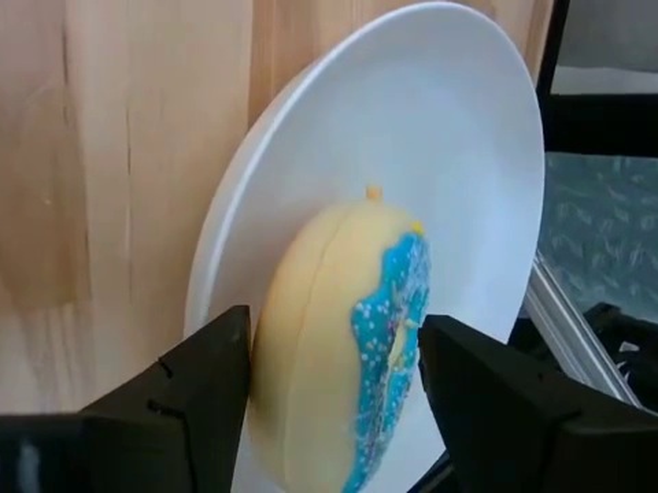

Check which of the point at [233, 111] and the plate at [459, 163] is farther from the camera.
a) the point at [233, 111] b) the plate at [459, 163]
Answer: b) the plate at [459, 163]
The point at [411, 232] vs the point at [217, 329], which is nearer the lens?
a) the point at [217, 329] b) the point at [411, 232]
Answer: a) the point at [217, 329]
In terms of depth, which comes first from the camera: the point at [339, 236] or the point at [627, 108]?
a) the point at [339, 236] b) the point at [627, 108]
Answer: a) the point at [339, 236]
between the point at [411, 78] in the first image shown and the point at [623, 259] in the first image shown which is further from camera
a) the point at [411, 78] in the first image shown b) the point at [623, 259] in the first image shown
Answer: b) the point at [623, 259] in the first image shown
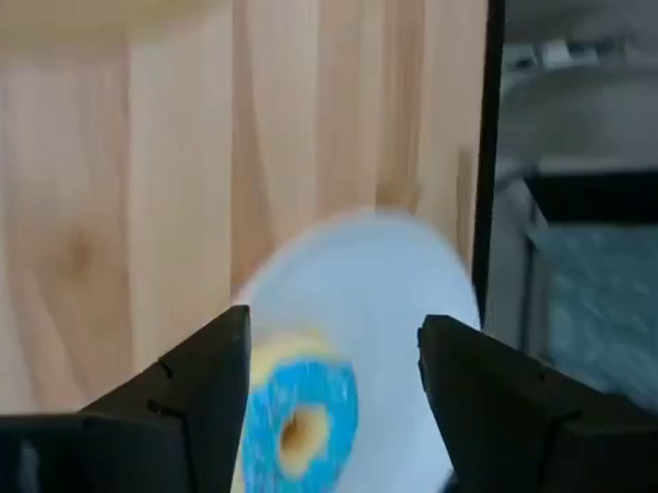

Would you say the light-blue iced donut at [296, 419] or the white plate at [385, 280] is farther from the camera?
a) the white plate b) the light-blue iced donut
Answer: a) the white plate
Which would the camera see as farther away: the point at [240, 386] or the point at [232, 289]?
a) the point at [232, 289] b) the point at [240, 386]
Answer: a) the point at [232, 289]
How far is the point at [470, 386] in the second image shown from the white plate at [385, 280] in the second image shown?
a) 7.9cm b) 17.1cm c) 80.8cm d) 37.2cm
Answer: b) 17.1cm
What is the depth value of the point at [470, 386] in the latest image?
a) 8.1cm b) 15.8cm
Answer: a) 8.1cm
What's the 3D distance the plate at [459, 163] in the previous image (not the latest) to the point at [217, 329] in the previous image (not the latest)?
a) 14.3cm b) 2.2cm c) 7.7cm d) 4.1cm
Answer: a) 14.3cm
